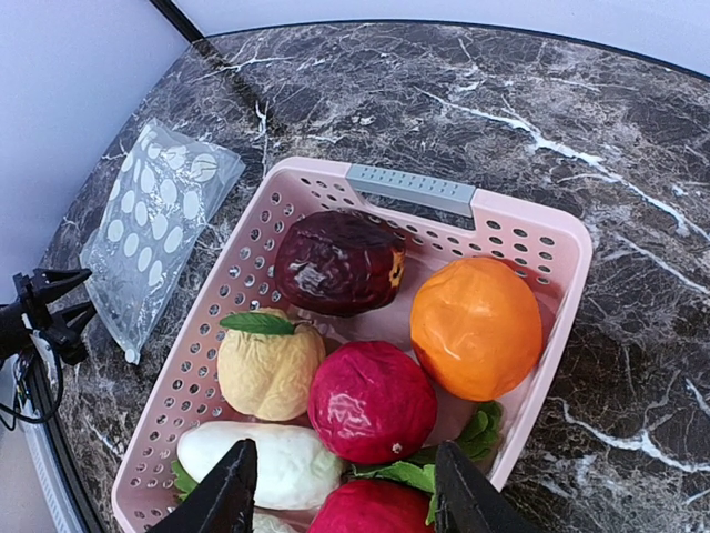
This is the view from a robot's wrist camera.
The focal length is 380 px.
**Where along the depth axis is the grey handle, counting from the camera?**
about 20.0 centimetres

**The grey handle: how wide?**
about 1.7 centimetres

